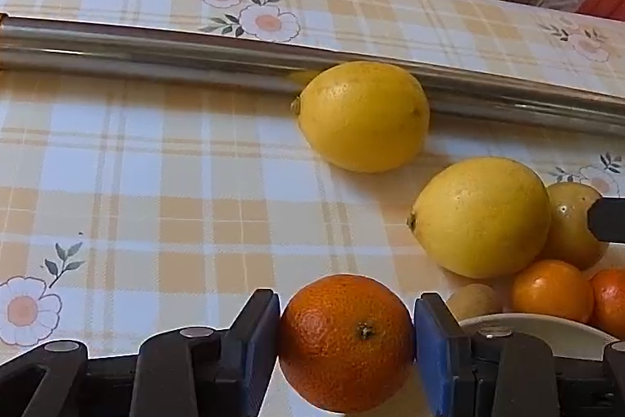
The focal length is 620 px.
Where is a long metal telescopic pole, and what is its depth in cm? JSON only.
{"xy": [191, 52], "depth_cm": 30.3}
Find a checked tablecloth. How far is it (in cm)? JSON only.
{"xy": [27, 180], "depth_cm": 25.4}
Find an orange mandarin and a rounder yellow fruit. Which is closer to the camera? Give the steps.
Orange mandarin: at (347, 332), depth ≈ 13.4 cm
Rounder yellow fruit: at (574, 225), depth ≈ 27.5 cm
Compare the depths: 13.4 < 27.5
Answer: orange mandarin
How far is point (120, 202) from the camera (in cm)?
26.2
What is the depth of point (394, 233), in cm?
29.3
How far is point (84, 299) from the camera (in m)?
0.226
